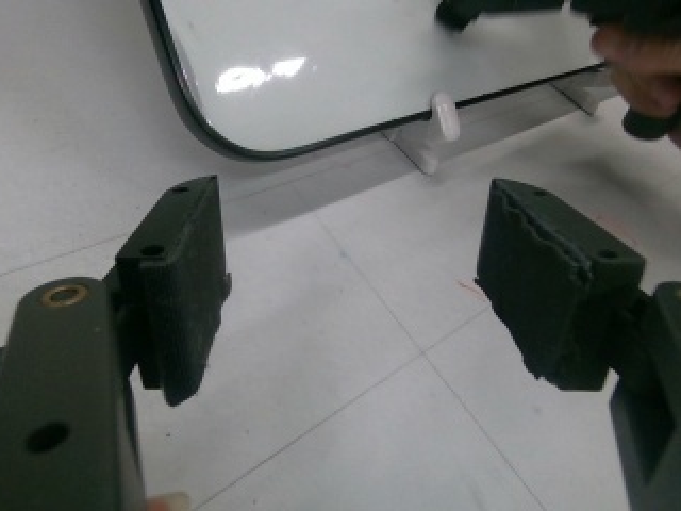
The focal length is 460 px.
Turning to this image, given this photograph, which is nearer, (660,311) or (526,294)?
(660,311)

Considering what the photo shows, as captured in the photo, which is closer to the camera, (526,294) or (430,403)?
(526,294)

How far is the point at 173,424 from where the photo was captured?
13.4 cm

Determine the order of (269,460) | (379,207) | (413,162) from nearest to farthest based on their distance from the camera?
(269,460) < (379,207) < (413,162)

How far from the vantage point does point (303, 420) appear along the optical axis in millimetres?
146

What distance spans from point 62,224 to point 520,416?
0.586ft

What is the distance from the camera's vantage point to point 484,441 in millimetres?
160

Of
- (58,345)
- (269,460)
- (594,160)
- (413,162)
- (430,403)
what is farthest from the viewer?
(594,160)

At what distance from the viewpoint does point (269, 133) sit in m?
0.166

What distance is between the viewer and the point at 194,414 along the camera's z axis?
0.137 meters

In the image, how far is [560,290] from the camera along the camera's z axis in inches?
3.28

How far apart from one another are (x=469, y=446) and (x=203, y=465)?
8.7cm

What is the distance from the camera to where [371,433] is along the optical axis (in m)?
0.150

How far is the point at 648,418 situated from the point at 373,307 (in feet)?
0.376

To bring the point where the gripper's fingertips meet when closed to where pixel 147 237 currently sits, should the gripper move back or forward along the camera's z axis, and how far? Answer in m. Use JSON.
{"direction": "back", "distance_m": 0.025}

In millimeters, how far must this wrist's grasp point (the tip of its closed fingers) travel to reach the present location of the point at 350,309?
72

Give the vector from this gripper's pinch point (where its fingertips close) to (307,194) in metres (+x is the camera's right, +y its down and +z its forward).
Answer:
(-0.016, -0.022, 0.096)

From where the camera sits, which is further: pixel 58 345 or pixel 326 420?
pixel 326 420

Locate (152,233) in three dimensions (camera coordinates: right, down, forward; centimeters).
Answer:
(-3.5, -0.4, 8.4)

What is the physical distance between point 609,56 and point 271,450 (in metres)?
0.213

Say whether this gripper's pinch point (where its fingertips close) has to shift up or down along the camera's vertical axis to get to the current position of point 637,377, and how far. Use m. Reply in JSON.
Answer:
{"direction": "down", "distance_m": 0.024}

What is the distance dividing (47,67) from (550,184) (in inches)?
10.28

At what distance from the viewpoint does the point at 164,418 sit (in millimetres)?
134

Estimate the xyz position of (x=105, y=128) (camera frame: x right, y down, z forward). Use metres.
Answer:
(-0.100, -0.054, 0.191)

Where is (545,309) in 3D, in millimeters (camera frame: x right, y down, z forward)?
(39, 10, 88)

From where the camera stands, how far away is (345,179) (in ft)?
0.709

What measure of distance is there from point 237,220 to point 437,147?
0.108 m
